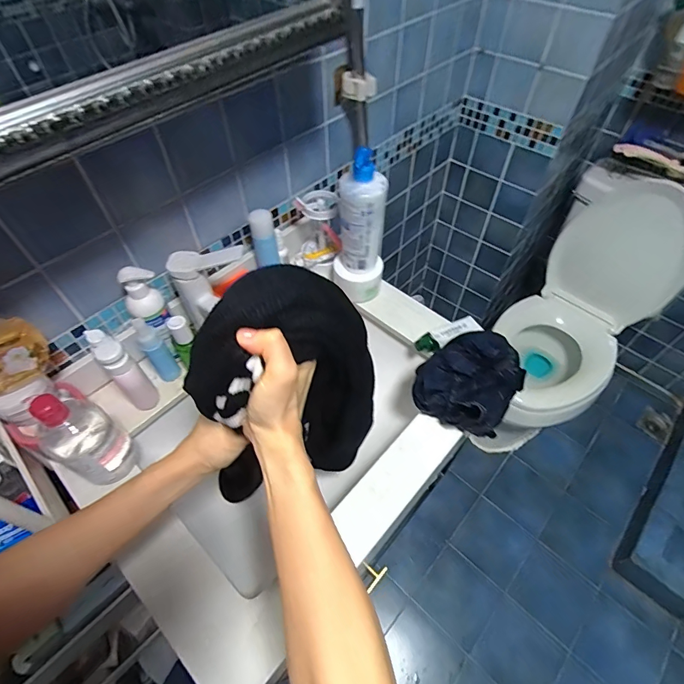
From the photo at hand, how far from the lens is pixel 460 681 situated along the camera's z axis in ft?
3.475

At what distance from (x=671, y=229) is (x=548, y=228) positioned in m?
0.376

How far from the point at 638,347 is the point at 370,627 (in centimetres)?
174.1

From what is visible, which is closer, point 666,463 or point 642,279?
point 642,279

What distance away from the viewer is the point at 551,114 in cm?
90.5

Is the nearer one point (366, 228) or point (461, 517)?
point (366, 228)

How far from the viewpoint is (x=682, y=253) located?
108.4 cm

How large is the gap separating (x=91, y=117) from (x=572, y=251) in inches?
52.77

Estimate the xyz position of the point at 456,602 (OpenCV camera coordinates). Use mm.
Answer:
(337, 764, 1170)

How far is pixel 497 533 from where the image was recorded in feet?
4.187

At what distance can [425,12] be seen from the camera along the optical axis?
2.457 feet

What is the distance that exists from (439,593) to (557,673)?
1.115 ft

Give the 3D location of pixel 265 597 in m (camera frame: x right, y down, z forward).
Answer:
(-0.089, 0.298, 0.467)

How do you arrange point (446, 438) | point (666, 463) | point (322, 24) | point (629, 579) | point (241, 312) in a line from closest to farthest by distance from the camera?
point (241, 312) → point (322, 24) → point (446, 438) → point (629, 579) → point (666, 463)

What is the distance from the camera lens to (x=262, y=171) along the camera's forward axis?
2.161 feet

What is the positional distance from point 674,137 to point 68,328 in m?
1.557

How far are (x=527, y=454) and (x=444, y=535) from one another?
43.3 centimetres

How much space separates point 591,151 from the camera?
1.265 meters

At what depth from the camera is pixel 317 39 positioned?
455 mm

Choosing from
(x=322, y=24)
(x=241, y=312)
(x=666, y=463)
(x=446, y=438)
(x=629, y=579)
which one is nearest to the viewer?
(x=241, y=312)

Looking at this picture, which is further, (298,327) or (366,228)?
(366,228)

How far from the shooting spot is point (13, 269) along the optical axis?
1.523 ft

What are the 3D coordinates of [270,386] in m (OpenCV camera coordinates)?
(-0.053, 0.033, 0.297)
